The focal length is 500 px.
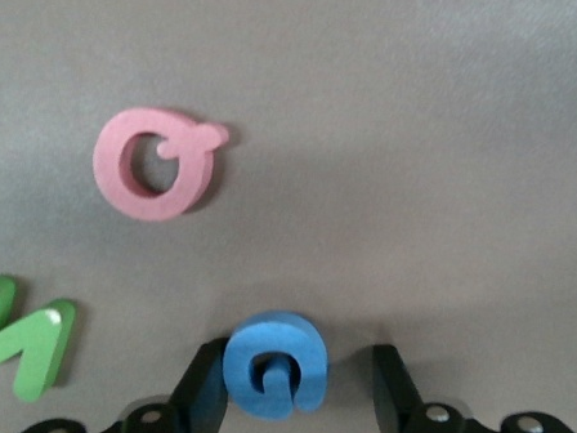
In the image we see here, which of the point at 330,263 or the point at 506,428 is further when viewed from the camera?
the point at 330,263

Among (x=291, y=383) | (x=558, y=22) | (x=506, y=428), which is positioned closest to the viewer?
(x=506, y=428)

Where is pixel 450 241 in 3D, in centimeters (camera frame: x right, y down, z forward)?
(4.7, 0.7, 14.2)

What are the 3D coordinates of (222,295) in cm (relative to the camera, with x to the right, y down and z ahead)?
(-2.0, 2.4, 15.6)

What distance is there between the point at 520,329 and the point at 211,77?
0.383 ft

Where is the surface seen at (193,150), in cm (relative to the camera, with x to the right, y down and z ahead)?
(-2.6, -1.9, 14.0)

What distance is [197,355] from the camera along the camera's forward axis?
153mm

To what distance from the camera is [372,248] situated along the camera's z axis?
0.146 meters

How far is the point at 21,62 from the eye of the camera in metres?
0.151

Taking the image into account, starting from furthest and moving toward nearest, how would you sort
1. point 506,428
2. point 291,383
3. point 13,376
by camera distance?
1. point 13,376
2. point 291,383
3. point 506,428

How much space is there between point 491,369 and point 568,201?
0.055 meters

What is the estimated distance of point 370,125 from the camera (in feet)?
0.456

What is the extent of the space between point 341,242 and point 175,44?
75 mm

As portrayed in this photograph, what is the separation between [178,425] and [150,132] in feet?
0.253

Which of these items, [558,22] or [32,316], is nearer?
[558,22]

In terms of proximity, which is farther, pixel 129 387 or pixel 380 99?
pixel 129 387

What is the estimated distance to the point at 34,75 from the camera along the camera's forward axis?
0.151m

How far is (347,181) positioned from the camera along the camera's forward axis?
0.143m

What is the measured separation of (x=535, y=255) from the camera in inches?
5.48

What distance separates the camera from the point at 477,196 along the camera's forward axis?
138 millimetres

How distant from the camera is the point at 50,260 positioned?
16.3cm

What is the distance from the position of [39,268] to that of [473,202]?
0.441ft

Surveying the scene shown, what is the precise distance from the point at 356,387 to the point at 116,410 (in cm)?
7.8
